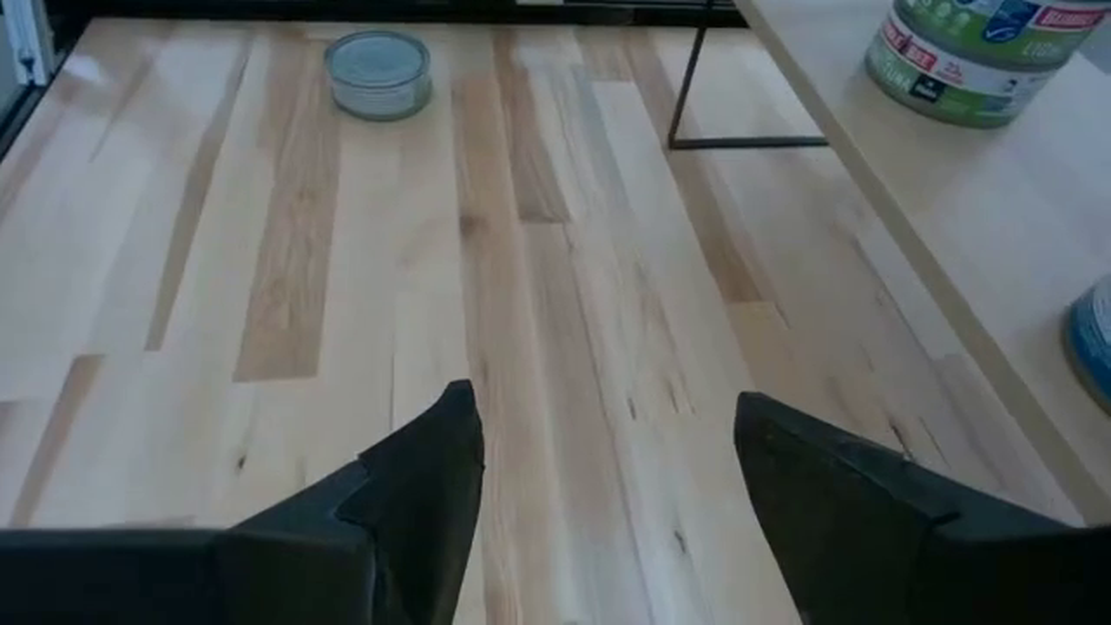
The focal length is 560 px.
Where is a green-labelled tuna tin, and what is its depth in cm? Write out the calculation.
Location: (969, 94)
Endpoints: (871, 48), (1024, 104)
Size in the image = sqrt((1024 - 871)**2 + (104 - 48)**2) = 163 px
Physical size ~ 7.7 cm
Distance = focal length * physical size / size in the image = 560 * 7.7 / 163 = 26.5 cm
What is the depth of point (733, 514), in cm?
30.4
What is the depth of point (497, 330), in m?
0.358
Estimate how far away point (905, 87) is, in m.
0.283
